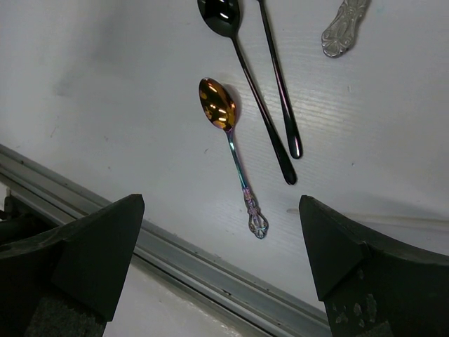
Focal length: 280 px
<question>Trimming the image from the bottom edge upward, which of the black fork handle near 280,91 or the iridescent handle near 238,161 stays visible longer?
a: the iridescent handle b: the black fork handle</question>
<answer>b</answer>
<question>If a divider is placed between the black fork handle near 280,91 and the metal rail near 182,260, on which side of it in the image does the metal rail near 182,260 end up, right or left?
a: left b: right</question>
<answer>a</answer>
